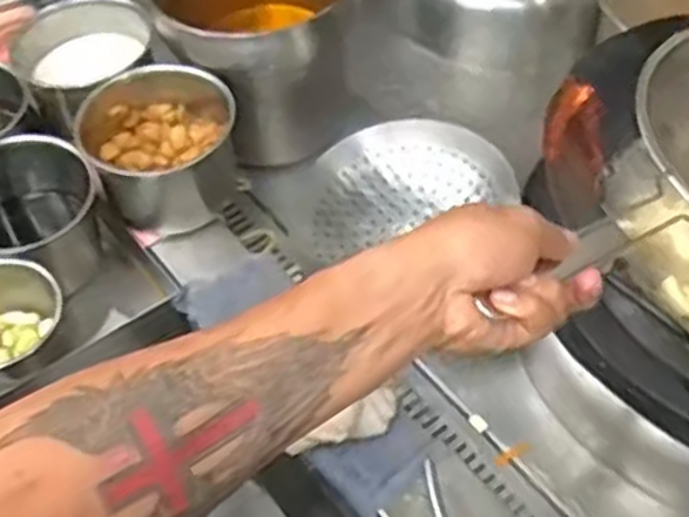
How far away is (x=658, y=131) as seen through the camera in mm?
756

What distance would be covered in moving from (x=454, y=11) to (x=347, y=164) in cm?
34.6

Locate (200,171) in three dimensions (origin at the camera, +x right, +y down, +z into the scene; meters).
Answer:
(-0.141, -0.085, 0.894)

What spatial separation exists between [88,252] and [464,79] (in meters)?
0.537

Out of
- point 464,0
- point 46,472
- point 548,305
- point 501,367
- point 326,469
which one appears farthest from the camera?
point 464,0

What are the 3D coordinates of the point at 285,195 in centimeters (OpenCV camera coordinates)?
(-6.6, -6.9, 101.7)

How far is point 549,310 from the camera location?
490 mm

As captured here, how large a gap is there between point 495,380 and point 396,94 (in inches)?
17.48

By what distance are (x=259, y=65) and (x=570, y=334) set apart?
1.378 ft

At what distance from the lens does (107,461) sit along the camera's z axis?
39.2 centimetres

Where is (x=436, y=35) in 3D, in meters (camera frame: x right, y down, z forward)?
(0.121, -0.293, 1.216)

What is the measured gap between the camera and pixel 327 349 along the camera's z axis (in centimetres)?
44.3

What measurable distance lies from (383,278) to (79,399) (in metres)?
0.155

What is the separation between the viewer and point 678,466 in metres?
0.888

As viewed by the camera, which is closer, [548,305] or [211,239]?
[548,305]

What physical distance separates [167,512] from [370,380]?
0.117m

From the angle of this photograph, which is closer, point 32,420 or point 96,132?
point 32,420

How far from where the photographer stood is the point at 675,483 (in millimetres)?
893

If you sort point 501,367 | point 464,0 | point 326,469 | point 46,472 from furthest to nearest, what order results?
point 464,0 > point 501,367 > point 326,469 > point 46,472

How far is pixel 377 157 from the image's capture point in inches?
38.83

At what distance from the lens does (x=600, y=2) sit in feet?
3.605

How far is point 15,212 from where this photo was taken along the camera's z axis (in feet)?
3.261

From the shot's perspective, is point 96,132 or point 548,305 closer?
point 548,305
